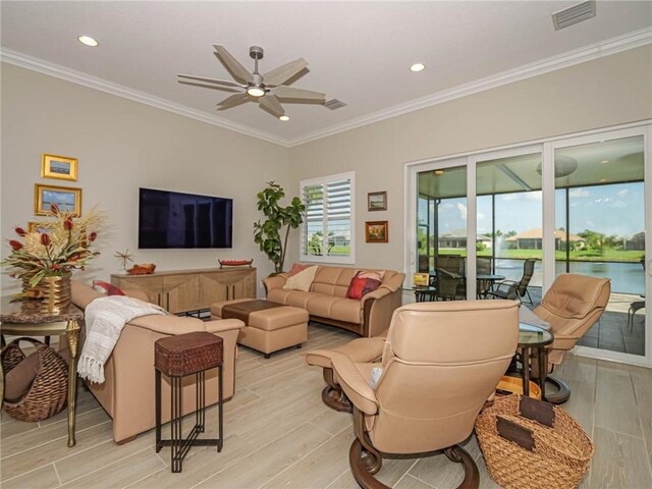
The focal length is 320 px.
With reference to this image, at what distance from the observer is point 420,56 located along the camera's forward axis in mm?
3576

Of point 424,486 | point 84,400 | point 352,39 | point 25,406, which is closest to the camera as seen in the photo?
point 424,486

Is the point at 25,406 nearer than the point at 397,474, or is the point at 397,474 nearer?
the point at 397,474

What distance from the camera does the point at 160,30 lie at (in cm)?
314

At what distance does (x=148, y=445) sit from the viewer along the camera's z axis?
6.61ft

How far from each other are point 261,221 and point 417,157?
3.13 meters

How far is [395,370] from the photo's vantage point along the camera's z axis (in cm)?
137

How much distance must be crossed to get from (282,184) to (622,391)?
19.0 feet

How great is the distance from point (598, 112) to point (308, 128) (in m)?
4.20

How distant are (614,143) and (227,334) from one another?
4.39 meters

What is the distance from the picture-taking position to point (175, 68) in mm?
3875

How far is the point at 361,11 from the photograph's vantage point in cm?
286

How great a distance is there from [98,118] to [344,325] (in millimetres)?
4280

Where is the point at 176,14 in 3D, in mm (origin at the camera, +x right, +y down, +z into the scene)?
(-1368, -2105, 2924)

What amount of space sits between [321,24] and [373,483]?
362 cm

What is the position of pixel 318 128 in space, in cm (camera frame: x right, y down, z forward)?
(-14, -216, 596)

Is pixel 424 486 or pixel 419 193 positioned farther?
pixel 419 193

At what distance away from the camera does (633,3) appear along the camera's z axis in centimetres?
277

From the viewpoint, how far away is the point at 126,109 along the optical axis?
14.7ft

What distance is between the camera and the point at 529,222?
3.99 metres

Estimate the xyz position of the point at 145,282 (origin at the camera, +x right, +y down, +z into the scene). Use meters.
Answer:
(-2.42, 0.51, 4.27)

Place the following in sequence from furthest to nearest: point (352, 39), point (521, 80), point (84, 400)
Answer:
point (521, 80), point (352, 39), point (84, 400)

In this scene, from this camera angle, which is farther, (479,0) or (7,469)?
(479,0)
